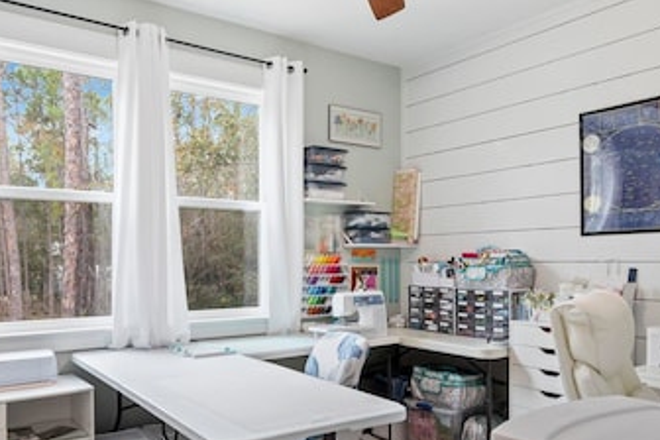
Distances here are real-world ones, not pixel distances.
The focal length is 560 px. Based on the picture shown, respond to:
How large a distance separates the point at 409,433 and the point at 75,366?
2.15 metres

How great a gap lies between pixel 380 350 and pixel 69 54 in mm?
2748

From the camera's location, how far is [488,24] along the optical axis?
3.80 meters

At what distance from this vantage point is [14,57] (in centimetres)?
289

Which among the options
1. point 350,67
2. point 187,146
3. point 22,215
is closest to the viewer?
point 22,215

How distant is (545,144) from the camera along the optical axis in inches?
142

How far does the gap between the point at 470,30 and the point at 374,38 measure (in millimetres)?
626

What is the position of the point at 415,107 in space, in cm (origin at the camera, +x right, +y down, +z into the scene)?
(63, -85, 445)

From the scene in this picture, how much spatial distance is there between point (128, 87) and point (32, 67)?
521mm

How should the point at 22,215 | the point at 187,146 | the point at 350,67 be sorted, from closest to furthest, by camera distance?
the point at 22,215, the point at 187,146, the point at 350,67

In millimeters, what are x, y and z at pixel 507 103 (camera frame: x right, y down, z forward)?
(1130, -744, 3829)

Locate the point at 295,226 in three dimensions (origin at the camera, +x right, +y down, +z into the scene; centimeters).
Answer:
(-24, 5, 368)

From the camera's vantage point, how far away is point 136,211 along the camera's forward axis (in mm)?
2994

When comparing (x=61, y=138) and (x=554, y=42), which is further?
(x=554, y=42)

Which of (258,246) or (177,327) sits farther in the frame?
(258,246)

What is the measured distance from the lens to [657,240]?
10.2ft

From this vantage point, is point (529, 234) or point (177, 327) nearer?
point (177, 327)

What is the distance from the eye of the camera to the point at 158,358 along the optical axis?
275 centimetres

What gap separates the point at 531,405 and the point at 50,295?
2.78 metres

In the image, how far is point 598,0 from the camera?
3418mm

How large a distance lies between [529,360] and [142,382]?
215 cm

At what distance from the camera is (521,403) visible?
3.28 meters

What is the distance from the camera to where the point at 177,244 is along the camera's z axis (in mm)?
3150
